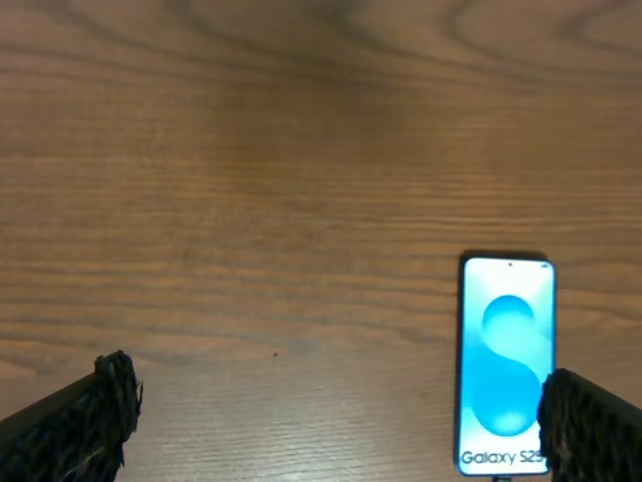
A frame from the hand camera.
From the lens, the surface at <339, 192> is about thirty-two centimetres away.
From the lens, the surface at <409, 123> is about thirty-three centimetres away.
From the lens, the surface at <617, 114> is about thirty-five centimetres away.
From the lens, the surface at <2, 418> is about twenty-eight centimetres away.
From the lens, the surface at <569, 32> is about thirty-five centimetres away.
From the lens, the surface at <401, 330> is about thirty-one centimetres away.
Measured from the camera, the surface at <381, 449> is thirty centimetres away.
The straight-line distance between the surface at <2, 418> and the surface at <381, 449> is twenty-five centimetres.
